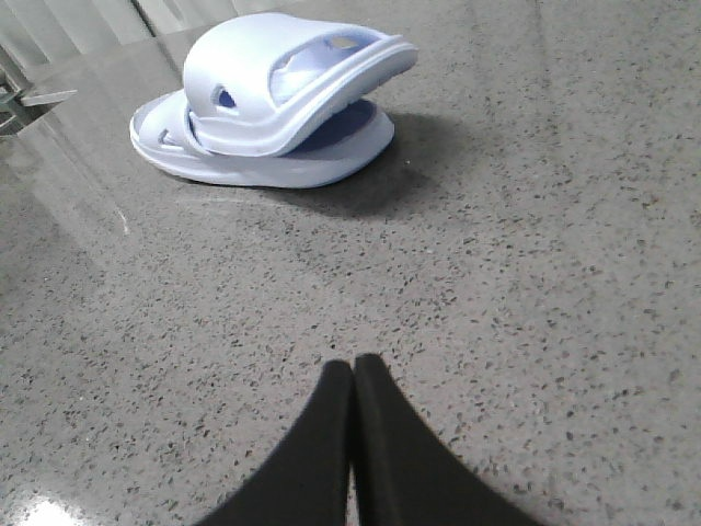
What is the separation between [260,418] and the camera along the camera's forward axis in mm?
211

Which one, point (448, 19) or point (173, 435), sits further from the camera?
point (448, 19)

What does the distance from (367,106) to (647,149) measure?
16.0cm

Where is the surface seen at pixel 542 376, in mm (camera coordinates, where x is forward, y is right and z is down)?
(180, 63, 41)

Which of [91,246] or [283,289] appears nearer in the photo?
[283,289]

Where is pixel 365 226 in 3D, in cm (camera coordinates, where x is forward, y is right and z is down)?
(28.3, 0.6, -1.3)

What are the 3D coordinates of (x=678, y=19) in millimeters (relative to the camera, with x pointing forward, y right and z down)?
(324, 194, -140)

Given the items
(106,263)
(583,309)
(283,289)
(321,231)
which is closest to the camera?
(583,309)

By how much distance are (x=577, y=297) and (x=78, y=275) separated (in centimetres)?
31.5

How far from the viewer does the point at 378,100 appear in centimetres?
39.8

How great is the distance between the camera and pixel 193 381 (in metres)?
0.24

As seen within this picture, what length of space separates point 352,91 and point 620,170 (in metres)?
0.12

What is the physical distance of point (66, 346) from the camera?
302 mm

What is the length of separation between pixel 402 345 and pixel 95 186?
0.38m

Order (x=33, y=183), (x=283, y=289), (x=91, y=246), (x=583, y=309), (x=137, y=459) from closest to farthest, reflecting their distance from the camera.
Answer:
(x=583, y=309), (x=137, y=459), (x=283, y=289), (x=91, y=246), (x=33, y=183)

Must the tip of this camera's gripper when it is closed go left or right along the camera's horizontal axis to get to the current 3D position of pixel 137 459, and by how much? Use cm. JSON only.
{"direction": "left", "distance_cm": 8.9}

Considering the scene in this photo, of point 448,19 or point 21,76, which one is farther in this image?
point 21,76

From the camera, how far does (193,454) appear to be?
0.21 meters

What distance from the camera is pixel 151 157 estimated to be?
1.381ft

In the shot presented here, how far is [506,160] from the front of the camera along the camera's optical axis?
0.918ft

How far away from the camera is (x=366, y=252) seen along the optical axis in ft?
0.87

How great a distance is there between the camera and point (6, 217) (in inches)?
20.12

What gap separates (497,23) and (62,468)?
0.41 m

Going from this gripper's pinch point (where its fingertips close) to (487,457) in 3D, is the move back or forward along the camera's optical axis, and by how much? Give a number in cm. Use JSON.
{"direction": "forward", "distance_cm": 4.9}

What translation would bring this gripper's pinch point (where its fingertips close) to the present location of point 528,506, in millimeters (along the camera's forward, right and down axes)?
(34, 48, 40)

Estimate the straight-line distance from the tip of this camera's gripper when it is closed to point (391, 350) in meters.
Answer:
0.10

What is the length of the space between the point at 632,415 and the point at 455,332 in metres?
0.07
